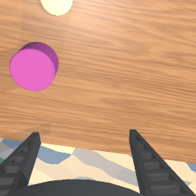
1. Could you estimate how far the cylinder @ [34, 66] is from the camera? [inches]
Close to 5.9 inches.
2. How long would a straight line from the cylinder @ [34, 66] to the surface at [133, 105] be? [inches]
About 3.7 inches.
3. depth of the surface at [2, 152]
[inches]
I'd estimate 8.5 inches.
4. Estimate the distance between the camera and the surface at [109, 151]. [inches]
It's 8.6 inches away.
